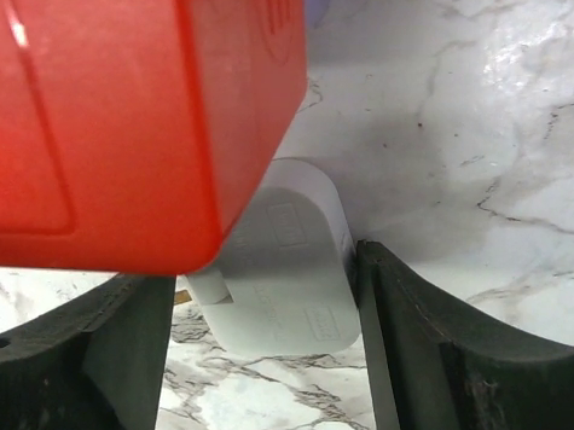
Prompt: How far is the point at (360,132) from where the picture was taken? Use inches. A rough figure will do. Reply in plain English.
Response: The point at (360,132) lies at roughly 5 in from the camera.

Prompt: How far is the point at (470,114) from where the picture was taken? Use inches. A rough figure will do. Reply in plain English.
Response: The camera sees the point at (470,114) at a depth of 5 in.

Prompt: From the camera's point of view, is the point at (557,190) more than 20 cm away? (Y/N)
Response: N

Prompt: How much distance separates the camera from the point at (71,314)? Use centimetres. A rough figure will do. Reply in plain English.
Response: Relative to the camera, the point at (71,314) sits at a depth of 9 cm.

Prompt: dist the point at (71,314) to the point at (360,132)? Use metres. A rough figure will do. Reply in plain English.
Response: From the point at (71,314) to the point at (360,132) it is 0.09 m.

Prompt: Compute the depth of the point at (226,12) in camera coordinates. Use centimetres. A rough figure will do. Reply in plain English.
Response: The z-distance from the camera to the point at (226,12) is 4 cm.

